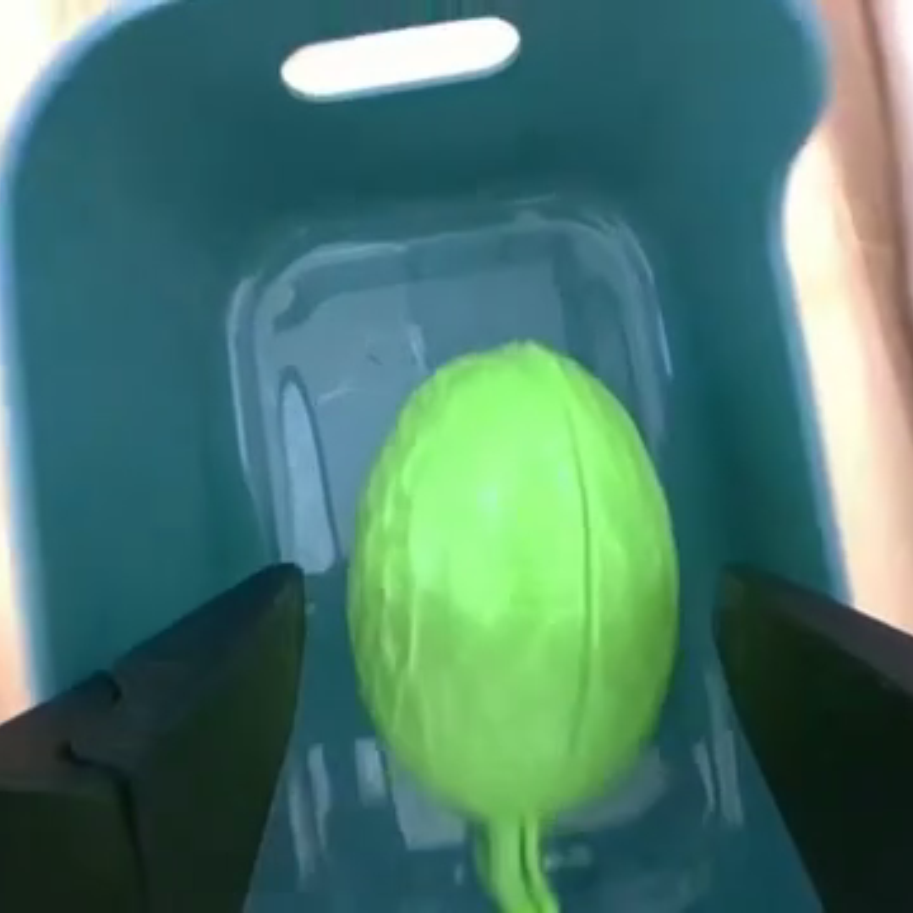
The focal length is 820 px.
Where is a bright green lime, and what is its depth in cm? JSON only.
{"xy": [513, 604], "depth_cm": 10.2}
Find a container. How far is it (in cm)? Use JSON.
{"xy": [275, 242], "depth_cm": 15.0}
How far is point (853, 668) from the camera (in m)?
0.08
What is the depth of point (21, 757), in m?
0.06
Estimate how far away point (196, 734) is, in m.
0.07
